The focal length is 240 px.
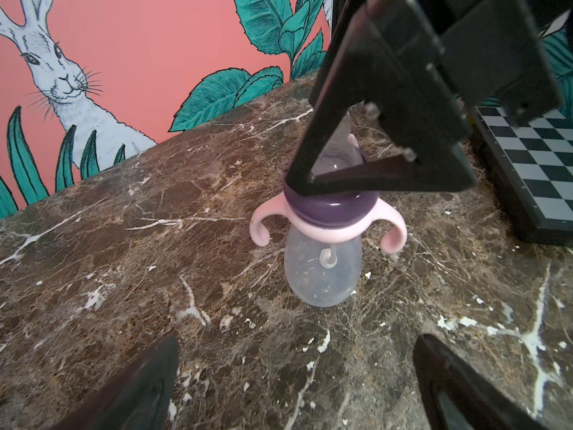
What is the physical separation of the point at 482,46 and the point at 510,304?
10.98 inches

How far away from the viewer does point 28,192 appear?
1.374 ft

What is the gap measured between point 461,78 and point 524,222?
12.42 inches

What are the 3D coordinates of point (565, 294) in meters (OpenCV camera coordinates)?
(0.288, 0.076, 0.243)

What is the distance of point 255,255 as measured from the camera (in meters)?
0.304

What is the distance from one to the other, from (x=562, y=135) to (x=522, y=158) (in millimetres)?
103

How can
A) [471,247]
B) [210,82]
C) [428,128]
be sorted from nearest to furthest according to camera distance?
1. [428,128]
2. [471,247]
3. [210,82]

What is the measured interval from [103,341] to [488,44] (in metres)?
0.349

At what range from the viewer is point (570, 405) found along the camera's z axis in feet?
0.627

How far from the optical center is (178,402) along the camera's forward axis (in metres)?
0.216

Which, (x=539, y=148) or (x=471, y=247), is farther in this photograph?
(x=539, y=148)

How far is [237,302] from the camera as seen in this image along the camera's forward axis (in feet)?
0.879

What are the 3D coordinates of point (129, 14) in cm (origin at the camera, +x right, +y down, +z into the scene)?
(-26.3, -31.4, 40.1)

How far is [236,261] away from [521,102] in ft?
0.913

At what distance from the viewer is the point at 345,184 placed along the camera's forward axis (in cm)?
11.7

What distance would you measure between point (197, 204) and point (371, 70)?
0.341m

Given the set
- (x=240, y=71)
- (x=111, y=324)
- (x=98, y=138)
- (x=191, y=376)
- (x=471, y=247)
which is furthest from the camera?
(x=240, y=71)

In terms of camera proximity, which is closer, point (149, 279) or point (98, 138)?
point (149, 279)

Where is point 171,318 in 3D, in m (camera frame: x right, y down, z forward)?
(-0.123, 0.102, 0.263)

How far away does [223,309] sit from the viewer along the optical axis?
265 millimetres

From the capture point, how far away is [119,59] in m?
0.419

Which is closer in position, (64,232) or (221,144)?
(64,232)

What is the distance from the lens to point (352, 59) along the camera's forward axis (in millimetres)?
67
